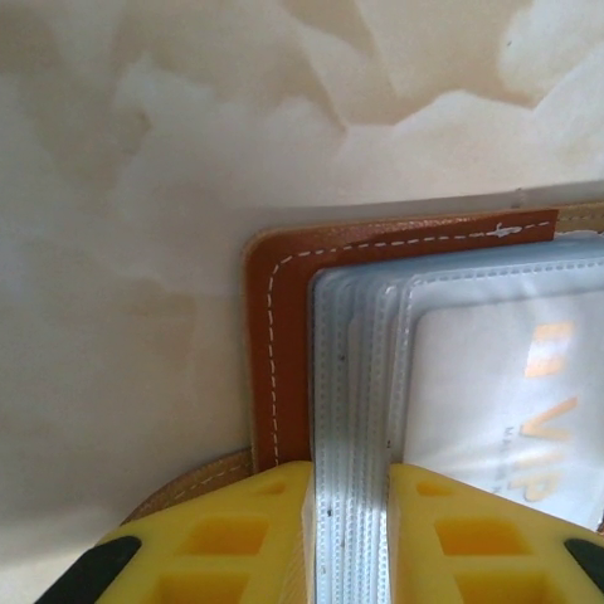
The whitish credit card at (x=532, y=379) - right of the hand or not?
yes
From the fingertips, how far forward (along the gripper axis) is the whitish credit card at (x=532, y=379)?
Approx. 0.7 centimeters.
